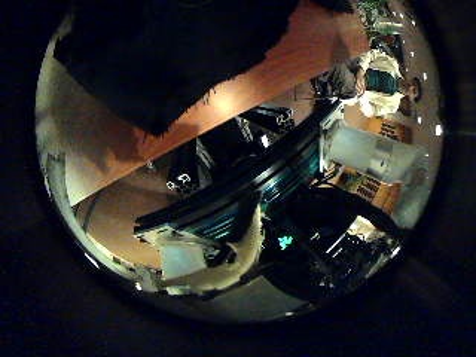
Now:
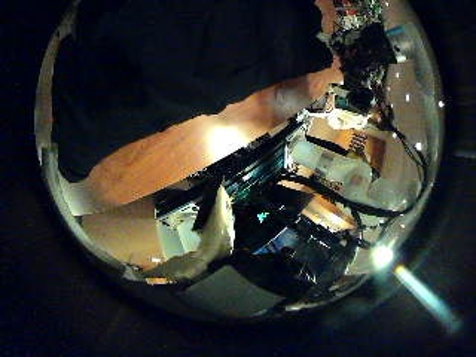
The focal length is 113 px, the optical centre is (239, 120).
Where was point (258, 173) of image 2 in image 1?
[280, 182]
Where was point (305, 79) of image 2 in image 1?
[330, 17]
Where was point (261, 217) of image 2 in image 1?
[283, 243]
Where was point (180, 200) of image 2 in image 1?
[159, 217]
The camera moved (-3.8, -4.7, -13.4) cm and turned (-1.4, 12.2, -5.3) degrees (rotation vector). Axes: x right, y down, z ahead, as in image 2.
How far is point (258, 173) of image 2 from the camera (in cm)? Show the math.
Same point in image 1: (280, 182)
Lens distortion: too large to triangulate
Estimated depth ≈ 34.7 cm
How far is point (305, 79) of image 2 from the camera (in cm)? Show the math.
Same point in image 1: (330, 17)
Lens distortion: too large to triangulate
Estimated depth ≈ 25.8 cm
